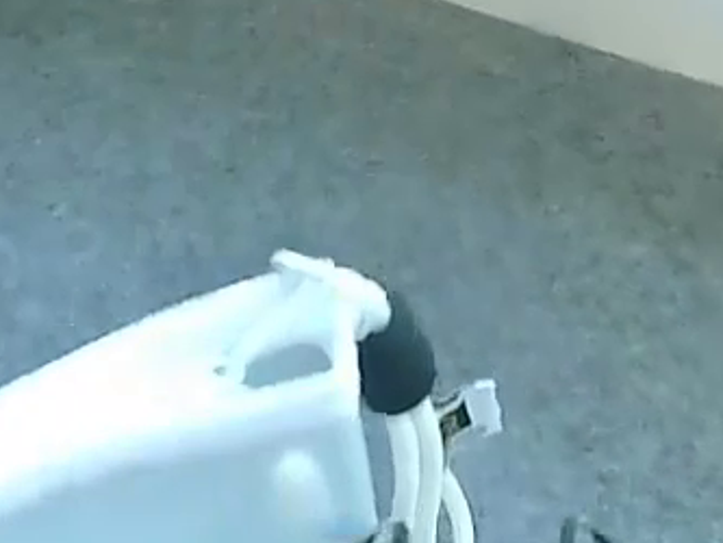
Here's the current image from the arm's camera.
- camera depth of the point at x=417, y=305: 420 millimetres
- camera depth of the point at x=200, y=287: 436 millimetres
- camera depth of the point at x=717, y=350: 387 millimetres
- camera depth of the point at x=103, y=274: 446 millimetres
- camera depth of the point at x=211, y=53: 531 millimetres
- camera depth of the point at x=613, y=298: 411 millimetres
